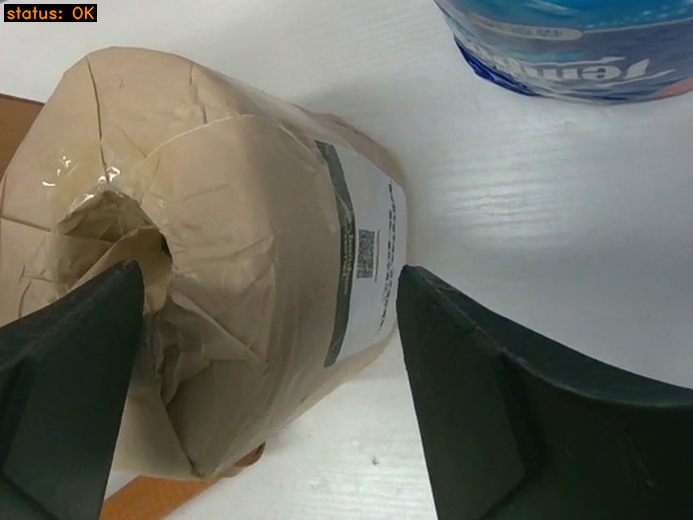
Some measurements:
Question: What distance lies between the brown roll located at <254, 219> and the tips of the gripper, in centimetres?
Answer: 2.8

